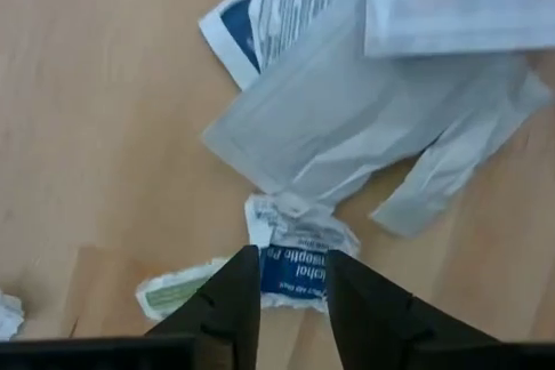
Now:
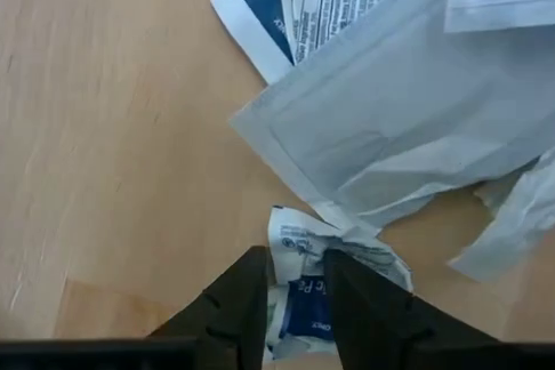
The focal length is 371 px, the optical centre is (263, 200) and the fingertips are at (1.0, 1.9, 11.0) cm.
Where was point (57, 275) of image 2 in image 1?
[72, 243]
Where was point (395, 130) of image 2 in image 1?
[327, 129]
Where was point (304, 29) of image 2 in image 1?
[268, 47]
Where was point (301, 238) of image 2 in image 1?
[269, 212]
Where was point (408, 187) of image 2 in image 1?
[347, 171]
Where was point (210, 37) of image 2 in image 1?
[197, 53]
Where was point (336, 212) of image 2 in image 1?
[294, 199]
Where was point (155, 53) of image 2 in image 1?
[155, 66]
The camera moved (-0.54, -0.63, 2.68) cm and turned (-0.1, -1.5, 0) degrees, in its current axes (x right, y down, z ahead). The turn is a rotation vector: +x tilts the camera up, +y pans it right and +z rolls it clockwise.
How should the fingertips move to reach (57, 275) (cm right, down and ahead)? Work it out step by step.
In image 1: (72, 243)
Lens distortion: small
Without the rotation = (72, 243) rotated by (0.1, 1.5, 0) degrees = (84, 242)
Parallax in y = 242 - 275 = -33 px
Pixels from centre = 242 - 200 = 42 px
Depth = (focal length · move down - pixels from centre · move ahead) / parallax = (371 · (-0.63) - 42 · 2.68) / (-33) = (-233.73 - 112.56) / (-33) = -346.29 / (-33) = 10.5 cm
Right of the camera = (x - centre x) · depth / focal length = (57 - 263) · 10.5 / 371 = -5.8 cm
Down from the camera = (y - centre y) · depth / focal length = (275 - 200) · 10.5 / 371 = 2.1 cm
From the fingertips = (right, down, depth) - fingertips = (-5.8, 2.1, 10.5) - (1.0, 1.9, 11.0) = (-6.8, 0.2, -0.5) cm
If I closed now, would that point be between the fingertips? no
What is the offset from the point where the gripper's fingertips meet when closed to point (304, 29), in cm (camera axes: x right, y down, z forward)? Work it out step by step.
In image 1: (268, 47)
Lens distortion: small
Without the rotation = (268, 47) rotated by (0.1, 1.5, 0) degrees = (278, 46)
Parallax in x = 278 - 304 = -26 px
Pixels from centre = 278 - 263 = 15 px
Depth = (focal length · move right - pixels from centre · move ahead) / parallax = (371 · (-0.54) - 15 · 2.68) / (-26) = (-200.34 - 40.2) / (-26) = -240.54 / (-26) = 9.3 cm
Right of the camera = (x - centre x) · depth / focal length = (304 - 263) · 9.3 / 371 = 1.0 cm
Down from the camera = (y - centre y) · depth / focal length = (29 - 200) · 9.3 / 371 = -4.3 cm
From the fingertips = (right, down, depth) - fingertips = (1.0, -4.3, 9.3) - (1.0, 1.9, 11.0) = (0.0, -6.2, -1.7) cm
If I closed now, would that point be between the fingertips? no
